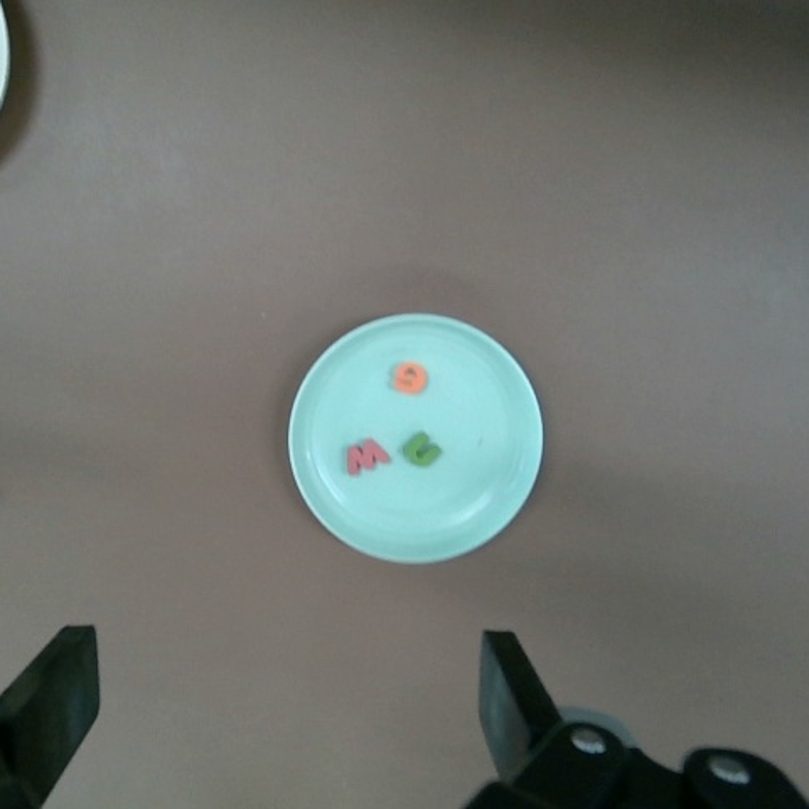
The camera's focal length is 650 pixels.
<question>What's the vertical misalignment between the gripper heading and the plate at pixel (413,422), seen in the wrist cam in centimetres?</question>
<answer>up 0.5cm</answer>
<question>Compared with the jaws, is the plate at pixel (413,422) on the left or the right?</question>
<answer>right</answer>
<question>From the tips of the fingers, how far forward along the approach axis is the plate at pixel (413,422) in centimetres?</question>
<answer>~37.0cm</answer>
